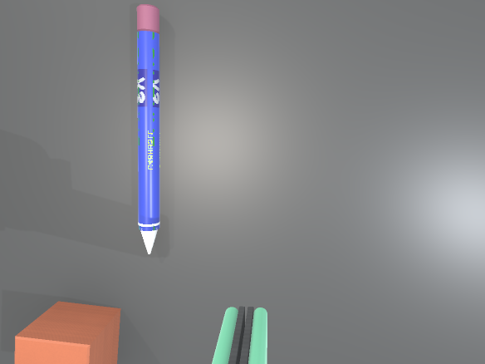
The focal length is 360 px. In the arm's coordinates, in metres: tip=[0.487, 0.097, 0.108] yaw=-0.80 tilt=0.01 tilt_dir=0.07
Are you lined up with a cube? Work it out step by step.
Cube: pixel (70, 339)
Spot straight below the gripper: (255, 263)
Gap right in the picture ≈ -0.092 m
Gap up in the picture ≈ -0.027 m
Picture right, in the arm's axes = (cos(yaw), sin(yaw)) = (cos(-0.80), sin(-0.80)) = (0.697, -0.717)
Picture up, in the arm's axes = (-sin(yaw), cos(yaw)) = (0.717, 0.697)
Move = gap right × picture right + gap up × picture up = -0.092 × (0.697, -0.717) + (-0.027) × (0.717, 0.697) = (-0.083, 0.047) m
Target = tip + move = (0.487, 0.097) + (-0.083, 0.047) = (0.404, 0.144) m
Distance to move = √((-0.083)² + 0.047²) = 0.095 m
Lined up (within 0.02 m)? 0.095 ≥ 0.02, so no
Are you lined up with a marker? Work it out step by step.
Marker: pixel (148, 121)
Spot straight below the gripper: (255, 263)
Gap right in the picture ≈ -0.056 m
Gap up in the picture ≈ 0.083 m
Picture right, in the arm's axes = (cos(yaw), sin(yaw)) = (cos(-0.80), sin(-0.80)) = (0.697, -0.717)
Picture up, in the arm's axes = (-sin(yaw), cos(yaw)) = (0.717, 0.697)
Move = gap right × picture right + gap up × picture up = -0.056 × (0.697, -0.717) + 0.083 × (0.717, 0.697) = (0.020, 0.098) m
Target = tip + move = (0.487, 0.097) + (0.020, 0.098) = (0.507, 0.195) m
Distance to move = √(0.020² + 0.098²) = 0.100 m
Lined up (within 0.02 m)? 0.100 ≥ 0.02, so no
